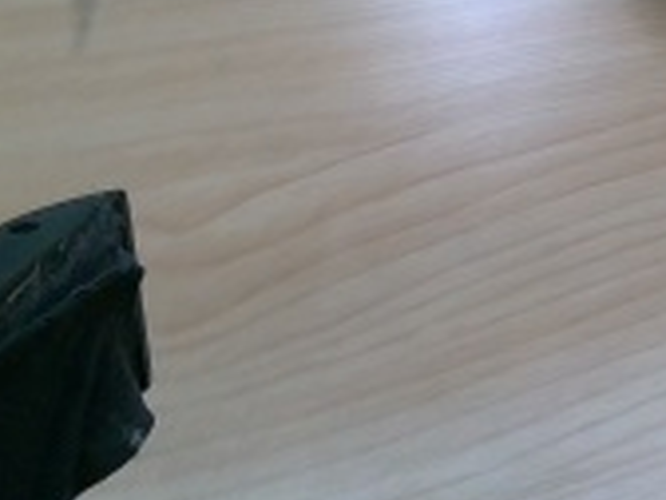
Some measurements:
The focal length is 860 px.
Please determine whether pixel column 434, row 132 is closer to the camera than pixel column 612, row 426.
Nope

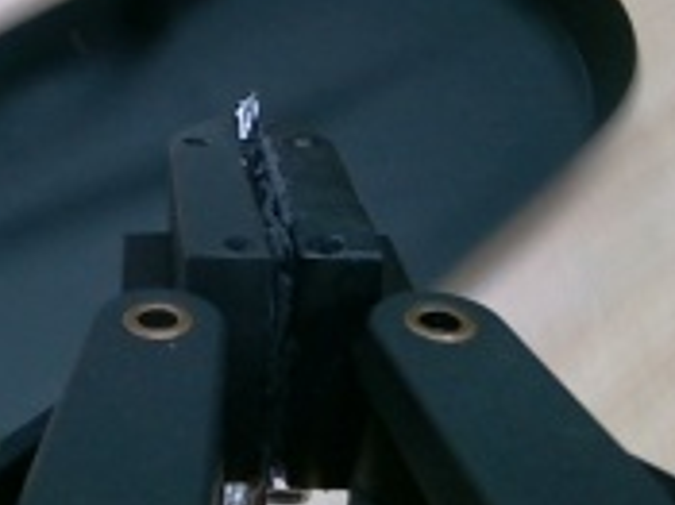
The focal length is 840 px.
Please determine whether pixel column 445, row 283 is closer to the camera than pixel column 55, row 352.
Nope

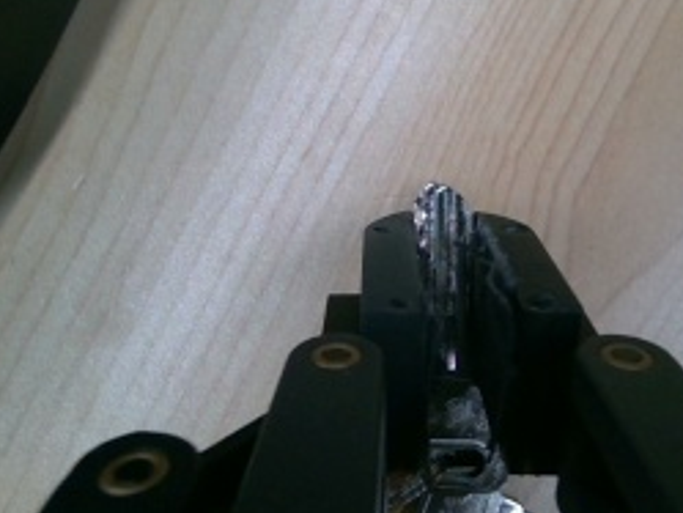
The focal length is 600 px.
Please determine whether pixel column 371, row 412 is closer to the camera than pixel column 396, row 56.
Yep

